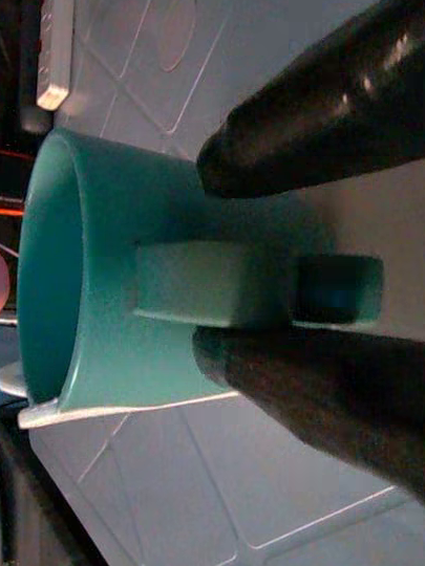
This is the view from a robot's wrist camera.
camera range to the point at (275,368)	0.069 m
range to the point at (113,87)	0.330 m
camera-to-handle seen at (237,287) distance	0.078 m
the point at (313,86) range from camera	0.060 m
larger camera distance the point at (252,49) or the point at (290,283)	the point at (252,49)
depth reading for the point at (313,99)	0.061 m
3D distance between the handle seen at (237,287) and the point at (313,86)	0.035 m
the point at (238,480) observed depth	0.188 m
